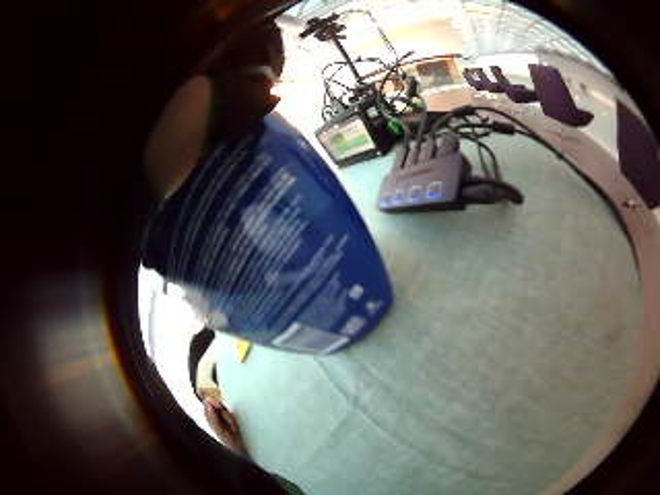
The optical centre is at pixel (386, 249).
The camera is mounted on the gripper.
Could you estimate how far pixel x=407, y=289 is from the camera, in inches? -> 4.7 in
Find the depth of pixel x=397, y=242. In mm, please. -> 148 mm
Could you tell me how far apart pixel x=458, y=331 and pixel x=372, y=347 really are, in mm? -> 61 mm
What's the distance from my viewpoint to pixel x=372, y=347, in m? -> 0.107 m
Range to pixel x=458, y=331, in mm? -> 90 mm
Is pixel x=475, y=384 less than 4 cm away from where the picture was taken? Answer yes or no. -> no
